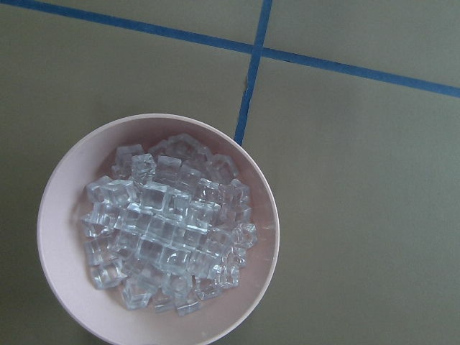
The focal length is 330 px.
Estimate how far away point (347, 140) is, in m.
0.37
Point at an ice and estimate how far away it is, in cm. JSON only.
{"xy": [162, 223], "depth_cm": 31.2}
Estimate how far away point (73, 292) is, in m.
0.29
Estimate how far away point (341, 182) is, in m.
0.37
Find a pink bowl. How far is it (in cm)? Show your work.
Pixel: (58, 237)
Edges: (37, 229), (279, 229)
Apparent span = 279 - 37 = 242 px
Real span ≈ 20.2 cm
Distance from the camera = focal length * real span / apparent span = 330 * 20.2 / 242 = 27.5 cm
